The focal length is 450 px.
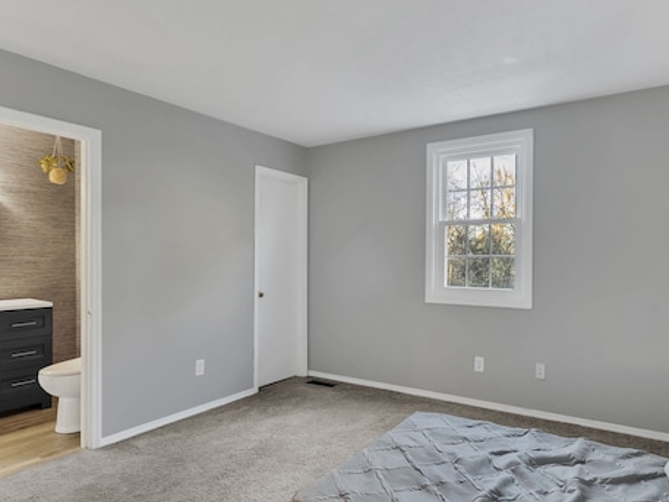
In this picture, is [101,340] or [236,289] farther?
[236,289]

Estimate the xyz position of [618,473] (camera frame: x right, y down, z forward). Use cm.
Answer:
(116, 91, 173)

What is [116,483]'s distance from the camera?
2698 mm

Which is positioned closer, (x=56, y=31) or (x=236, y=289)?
(x=56, y=31)

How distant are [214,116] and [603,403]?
12.9ft

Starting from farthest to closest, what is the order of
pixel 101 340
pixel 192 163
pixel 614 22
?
1. pixel 192 163
2. pixel 101 340
3. pixel 614 22

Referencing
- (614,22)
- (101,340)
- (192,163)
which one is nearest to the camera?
(614,22)

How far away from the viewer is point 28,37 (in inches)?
106

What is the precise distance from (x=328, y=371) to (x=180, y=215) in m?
2.25

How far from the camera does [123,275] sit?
11.2 feet

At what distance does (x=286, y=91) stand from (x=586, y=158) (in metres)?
2.34

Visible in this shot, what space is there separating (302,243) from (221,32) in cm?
270

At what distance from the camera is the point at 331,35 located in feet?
8.26

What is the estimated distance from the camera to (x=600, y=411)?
3.25 meters

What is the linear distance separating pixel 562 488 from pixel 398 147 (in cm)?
332

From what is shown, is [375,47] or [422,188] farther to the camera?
[422,188]

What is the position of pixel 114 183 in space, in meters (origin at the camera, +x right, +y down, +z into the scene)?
(-1.56, -0.48, 3.38)

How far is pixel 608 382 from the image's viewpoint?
323 centimetres

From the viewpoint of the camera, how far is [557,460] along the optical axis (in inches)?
75.1

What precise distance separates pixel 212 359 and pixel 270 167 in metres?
1.92

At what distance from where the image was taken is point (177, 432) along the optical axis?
346 cm

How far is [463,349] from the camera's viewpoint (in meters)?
3.94

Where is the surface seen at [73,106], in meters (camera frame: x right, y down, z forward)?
(-1.73, -0.97, 3.17)
